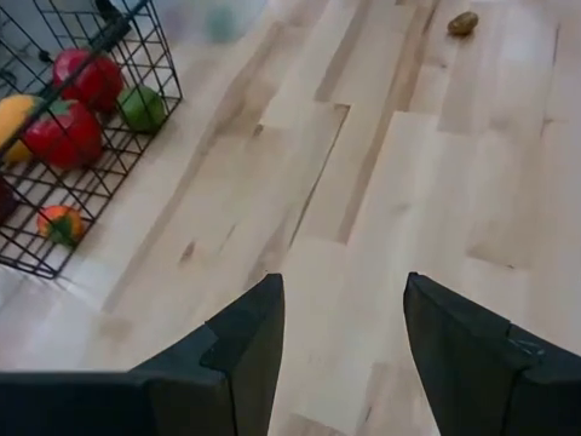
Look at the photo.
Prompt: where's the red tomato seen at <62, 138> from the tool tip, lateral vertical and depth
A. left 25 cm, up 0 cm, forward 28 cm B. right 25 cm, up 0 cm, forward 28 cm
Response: A

